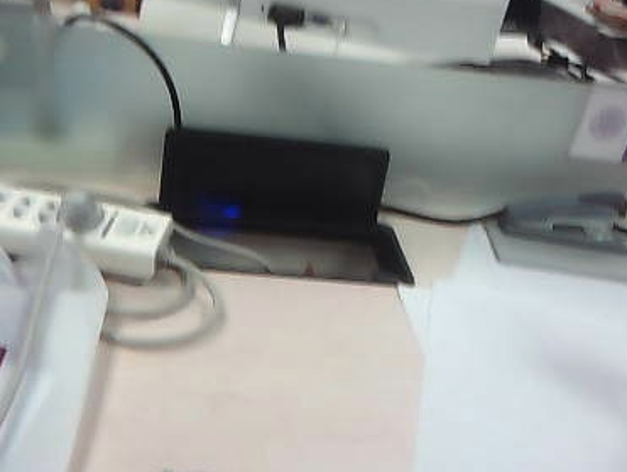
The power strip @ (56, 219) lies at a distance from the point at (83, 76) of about 17.3 centimeters.
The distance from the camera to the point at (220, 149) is 73.9 centimeters.
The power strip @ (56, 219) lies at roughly 62.9 centimeters from the camera.
